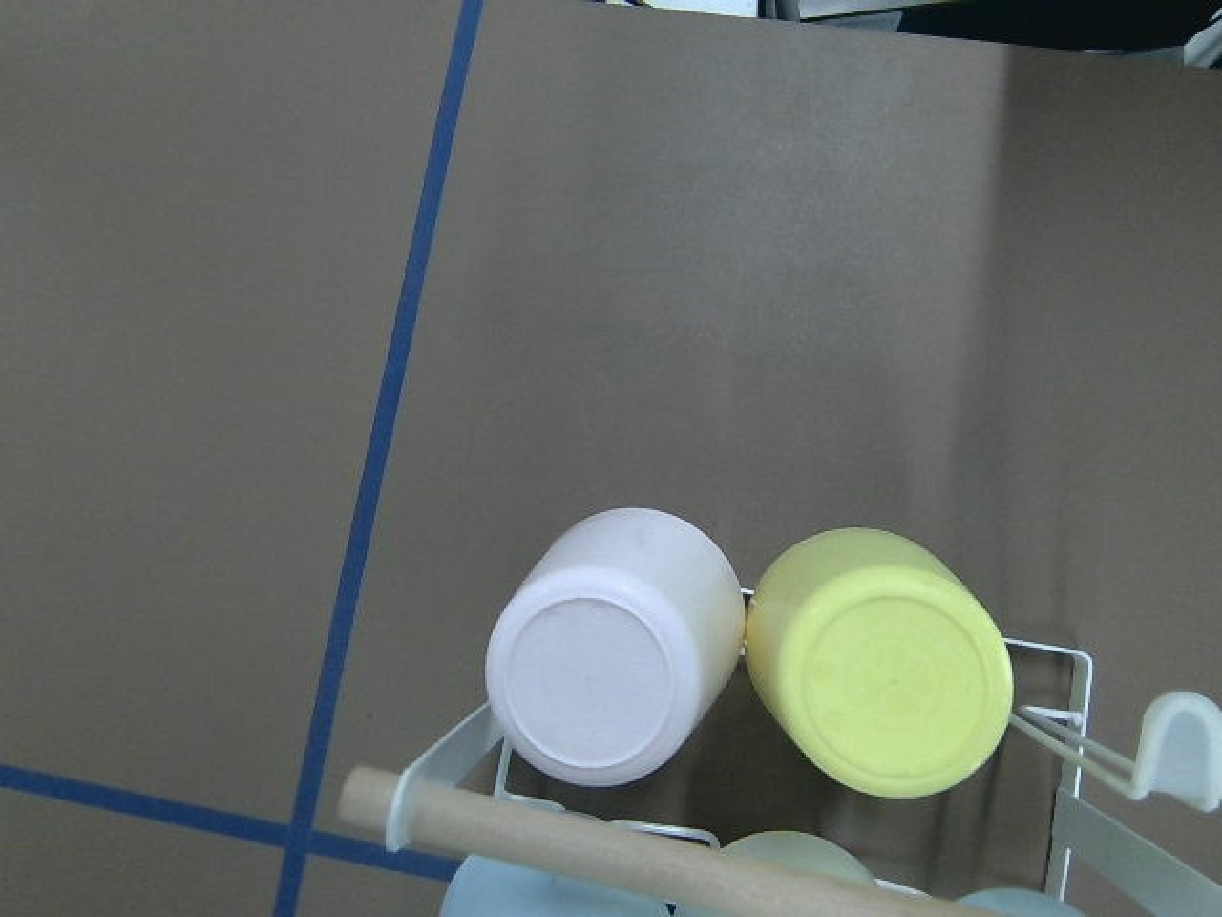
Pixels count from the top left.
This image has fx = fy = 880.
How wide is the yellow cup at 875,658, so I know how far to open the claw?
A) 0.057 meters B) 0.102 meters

A) 0.057 meters

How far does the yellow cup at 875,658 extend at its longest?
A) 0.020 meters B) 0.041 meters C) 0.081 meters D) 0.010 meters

C) 0.081 meters

